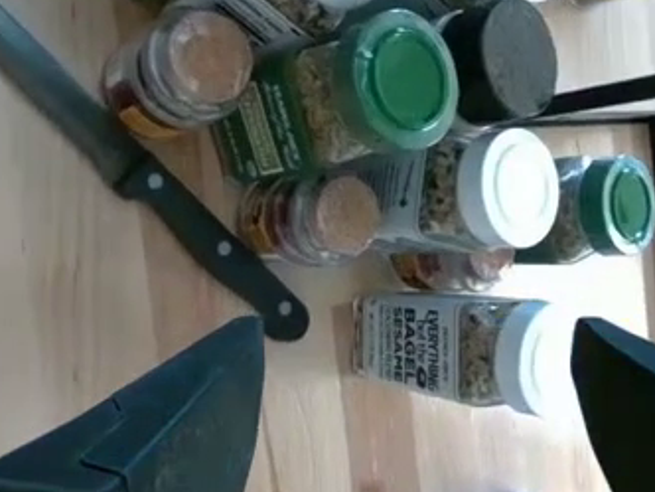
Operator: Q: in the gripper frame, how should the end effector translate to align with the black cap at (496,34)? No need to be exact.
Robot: Right: 0.04 m, up: 0.04 m
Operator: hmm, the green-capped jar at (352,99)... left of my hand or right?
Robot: Left
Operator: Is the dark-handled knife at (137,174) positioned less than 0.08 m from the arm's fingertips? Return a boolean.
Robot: False
